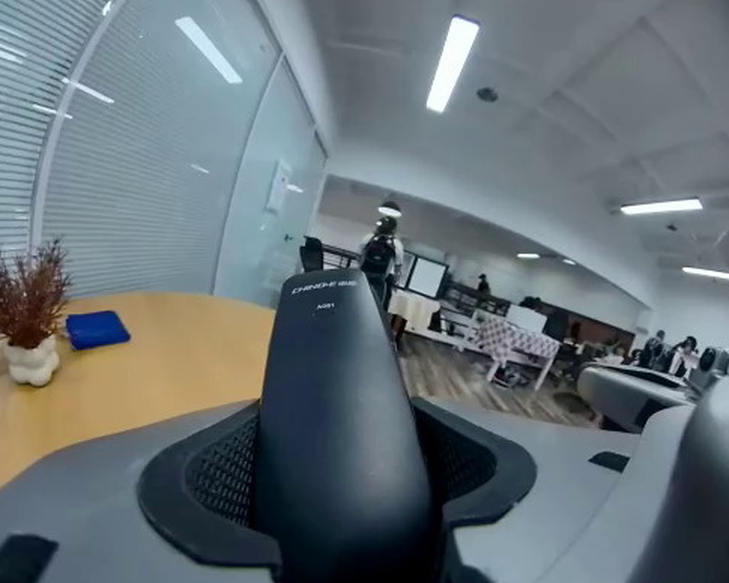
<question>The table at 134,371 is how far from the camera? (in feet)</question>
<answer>Looks like 1.0 feet.</answer>
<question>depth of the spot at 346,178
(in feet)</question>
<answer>Its depth is about 10.4 feet.</answer>
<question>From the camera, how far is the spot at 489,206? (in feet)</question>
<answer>Roughly 10.6 feet.</answer>
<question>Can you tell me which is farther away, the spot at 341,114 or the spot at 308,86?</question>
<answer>That would be the spot at 341,114.</answer>
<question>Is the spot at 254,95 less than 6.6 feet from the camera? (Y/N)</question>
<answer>Y</answer>
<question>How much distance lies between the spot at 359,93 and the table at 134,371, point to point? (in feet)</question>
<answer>My estimate is 13.4 feet.</answer>
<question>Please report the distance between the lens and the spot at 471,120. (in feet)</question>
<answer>Somewhere near 9.5 feet.</answer>
